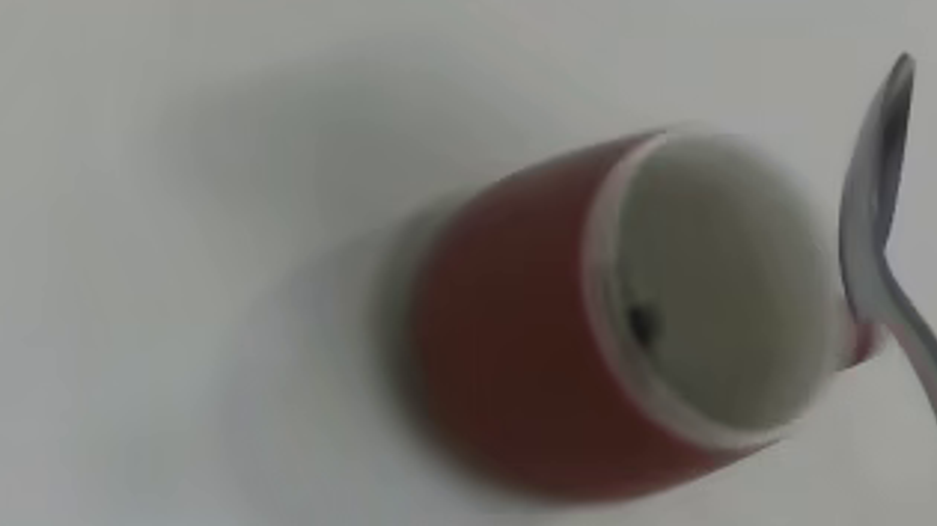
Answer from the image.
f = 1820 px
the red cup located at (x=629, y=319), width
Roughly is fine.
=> The red cup located at (x=629, y=319): about 109 millimetres.
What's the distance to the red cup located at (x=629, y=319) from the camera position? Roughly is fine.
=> The depth is 423 millimetres.
